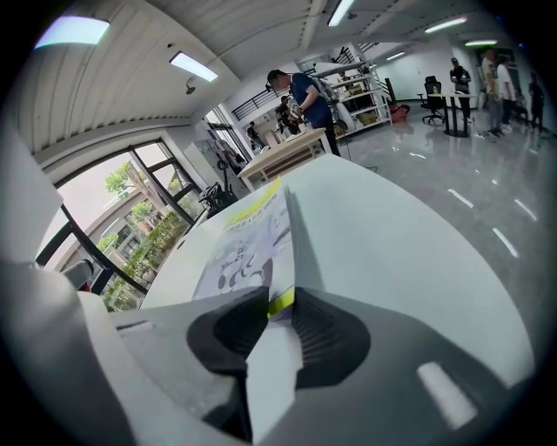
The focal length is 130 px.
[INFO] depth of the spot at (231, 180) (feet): 10.9
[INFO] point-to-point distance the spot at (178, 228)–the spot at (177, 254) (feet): 7.9
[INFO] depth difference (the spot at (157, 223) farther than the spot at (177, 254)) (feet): 4.6
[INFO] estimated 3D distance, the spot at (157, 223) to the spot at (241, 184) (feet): 8.3
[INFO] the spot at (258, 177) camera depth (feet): 13.2
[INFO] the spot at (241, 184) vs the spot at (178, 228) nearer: spot at (178, 228)
